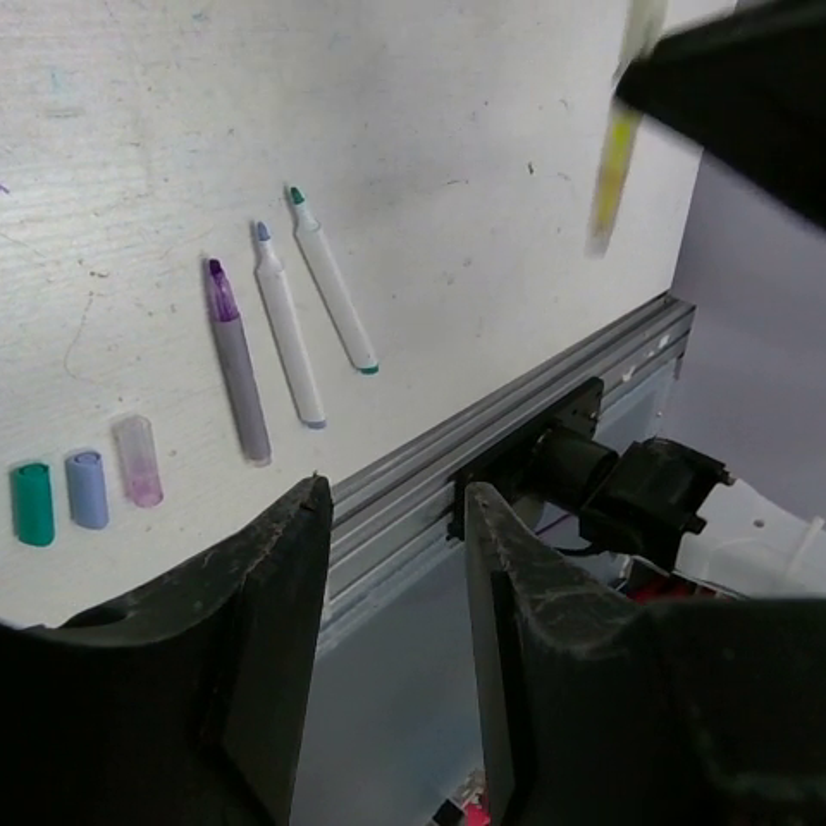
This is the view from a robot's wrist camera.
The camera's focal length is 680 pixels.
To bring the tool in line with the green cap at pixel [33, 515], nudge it left.
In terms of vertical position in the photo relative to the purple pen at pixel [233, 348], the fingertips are further down.
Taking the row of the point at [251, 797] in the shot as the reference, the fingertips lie above it.
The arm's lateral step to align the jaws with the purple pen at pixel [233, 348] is 75 millimeters to the left.
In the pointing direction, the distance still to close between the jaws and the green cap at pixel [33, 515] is 48 millimeters.
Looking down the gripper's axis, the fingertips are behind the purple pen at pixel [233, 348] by 123 millimeters.
